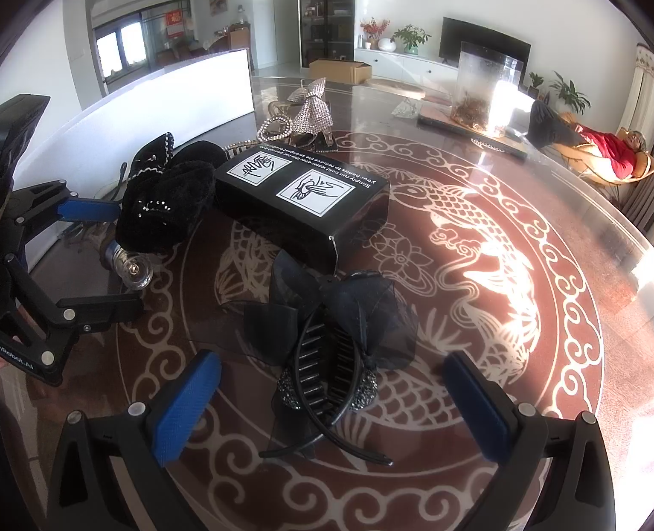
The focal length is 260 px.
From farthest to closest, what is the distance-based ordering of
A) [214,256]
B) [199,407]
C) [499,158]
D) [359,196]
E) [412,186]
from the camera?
1. [499,158]
2. [412,186]
3. [214,256]
4. [359,196]
5. [199,407]

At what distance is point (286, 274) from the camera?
10.3cm

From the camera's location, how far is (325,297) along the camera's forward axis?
10.0 centimetres

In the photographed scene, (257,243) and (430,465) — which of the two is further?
(257,243)

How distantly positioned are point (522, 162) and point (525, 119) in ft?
7.906

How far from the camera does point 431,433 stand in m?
0.091

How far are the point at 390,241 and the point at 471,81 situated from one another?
0.280 metres

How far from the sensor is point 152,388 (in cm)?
10.2

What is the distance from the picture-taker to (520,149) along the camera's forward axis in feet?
0.843

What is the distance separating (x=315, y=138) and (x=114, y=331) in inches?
8.98

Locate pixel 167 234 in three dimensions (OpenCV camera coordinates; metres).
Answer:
(-0.080, -0.016, 0.114)

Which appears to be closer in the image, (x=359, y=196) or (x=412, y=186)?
(x=359, y=196)

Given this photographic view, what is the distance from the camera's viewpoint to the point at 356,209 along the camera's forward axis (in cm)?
12.8

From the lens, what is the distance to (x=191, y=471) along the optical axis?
78mm

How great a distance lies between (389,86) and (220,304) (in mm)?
2724

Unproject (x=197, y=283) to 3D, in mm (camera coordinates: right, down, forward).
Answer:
(-76, 10, 142)

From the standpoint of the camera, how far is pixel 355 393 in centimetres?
8.6

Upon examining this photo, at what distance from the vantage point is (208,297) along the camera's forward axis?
13.6 centimetres

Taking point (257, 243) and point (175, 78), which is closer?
point (257, 243)

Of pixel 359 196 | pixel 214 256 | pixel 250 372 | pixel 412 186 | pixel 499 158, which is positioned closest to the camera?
pixel 250 372

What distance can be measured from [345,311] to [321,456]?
6.3 centimetres

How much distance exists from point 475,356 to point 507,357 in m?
0.021

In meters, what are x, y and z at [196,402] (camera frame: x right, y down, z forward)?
(-0.049, 0.051, 0.080)
